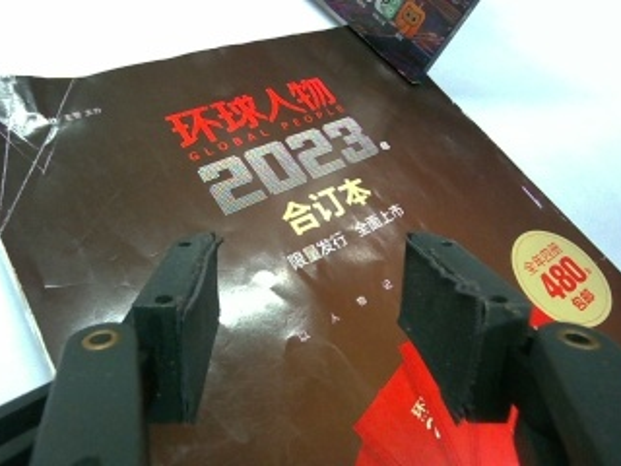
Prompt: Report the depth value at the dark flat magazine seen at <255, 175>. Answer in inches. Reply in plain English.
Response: The z-distance from the camera to the dark flat magazine seen at <255, 175> is 6.4 inches.

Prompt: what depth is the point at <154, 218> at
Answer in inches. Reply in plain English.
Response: The range from the camera to the point at <154, 218> is 5.5 inches.

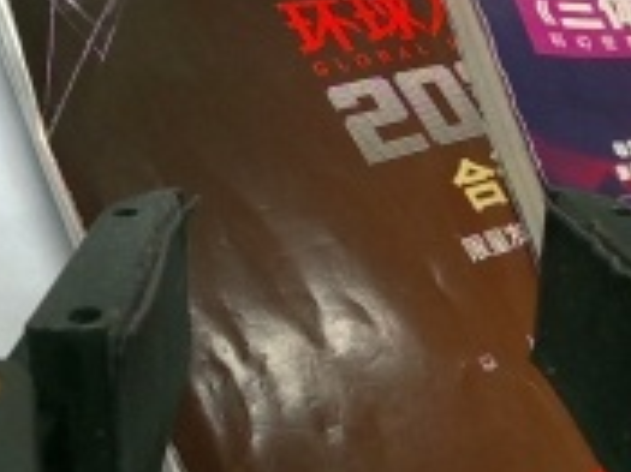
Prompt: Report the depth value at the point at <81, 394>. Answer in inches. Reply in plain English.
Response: The z-distance from the camera to the point at <81, 394> is 2.7 inches.

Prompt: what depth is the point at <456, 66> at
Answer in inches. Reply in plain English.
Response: The range from the camera to the point at <456, 66> is 8.0 inches.

